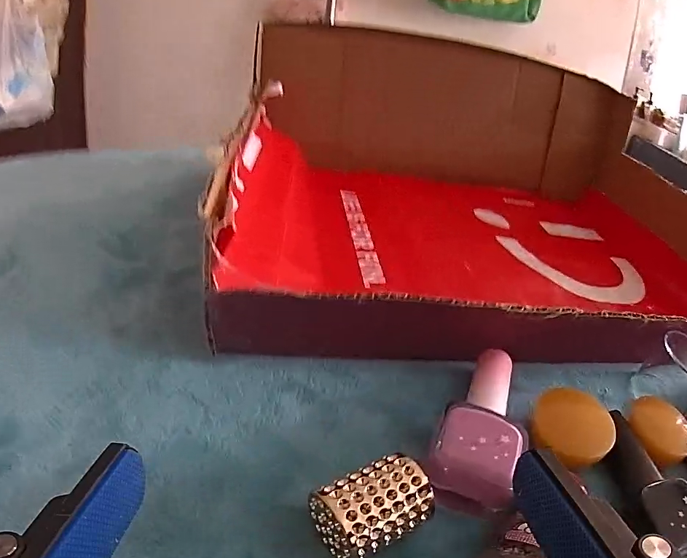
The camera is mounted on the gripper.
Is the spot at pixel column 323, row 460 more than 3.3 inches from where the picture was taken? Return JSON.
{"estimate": true}
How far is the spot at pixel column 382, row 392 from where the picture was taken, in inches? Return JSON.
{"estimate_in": 7.0}
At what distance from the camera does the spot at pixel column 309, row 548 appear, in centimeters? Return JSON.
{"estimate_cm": 11.6}
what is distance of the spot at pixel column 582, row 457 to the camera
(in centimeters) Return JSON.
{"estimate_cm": 13.9}
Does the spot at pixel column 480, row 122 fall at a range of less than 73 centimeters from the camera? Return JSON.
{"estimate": true}
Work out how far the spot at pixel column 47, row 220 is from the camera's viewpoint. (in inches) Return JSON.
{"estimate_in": 11.0}
